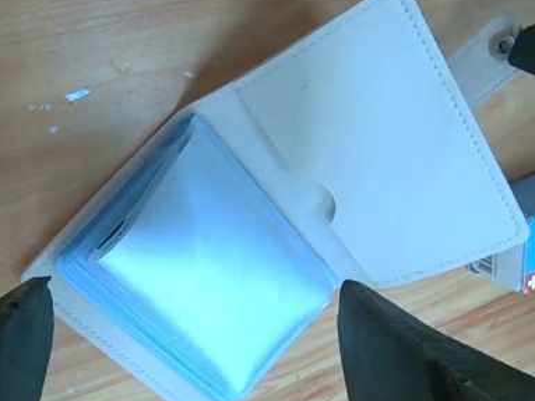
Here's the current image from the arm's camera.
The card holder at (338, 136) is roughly 87mm across.
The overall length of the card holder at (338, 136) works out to 149mm.
